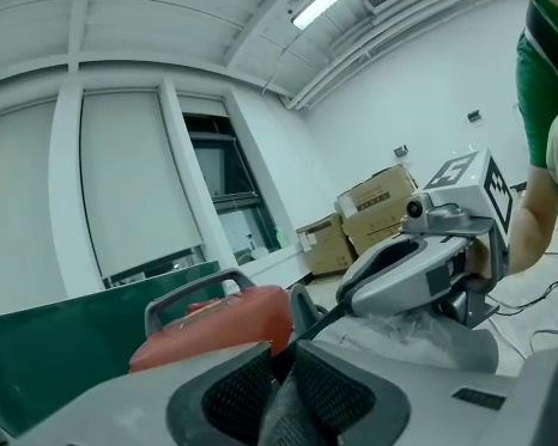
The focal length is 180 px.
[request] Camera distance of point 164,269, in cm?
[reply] 120 cm.
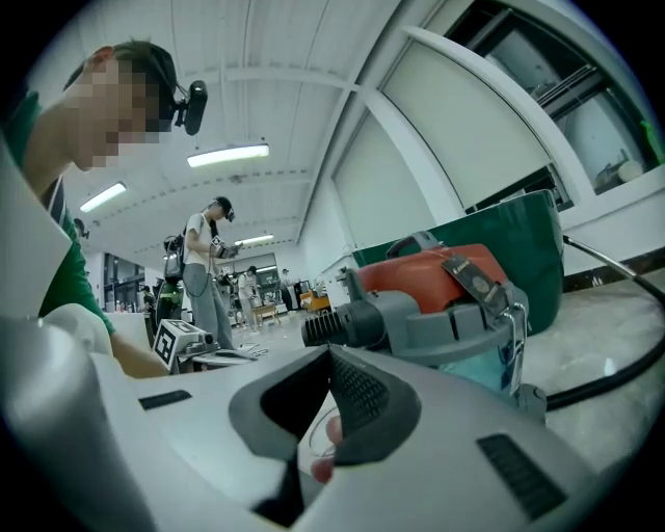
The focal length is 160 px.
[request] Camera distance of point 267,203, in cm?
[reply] 349 cm.
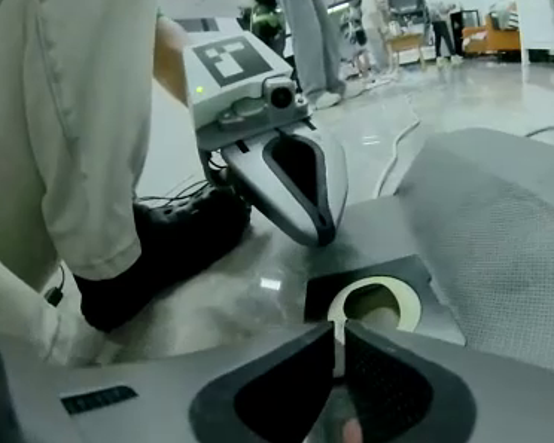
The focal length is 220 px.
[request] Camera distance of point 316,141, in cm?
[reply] 18 cm.
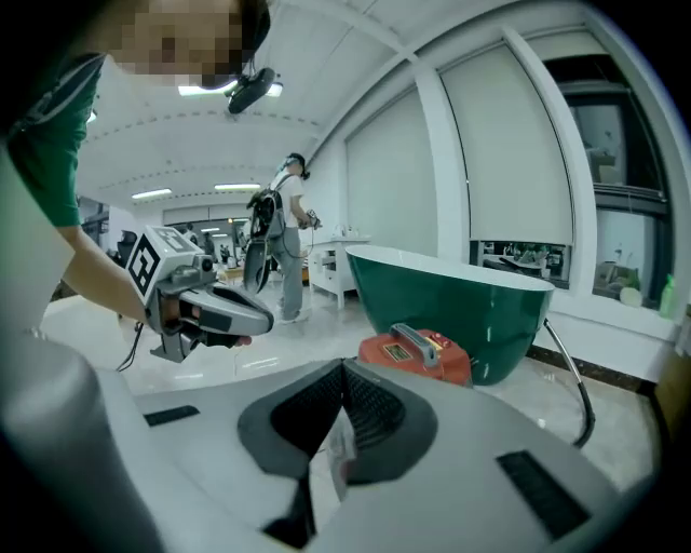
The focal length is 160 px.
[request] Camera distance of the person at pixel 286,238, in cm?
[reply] 123 cm.
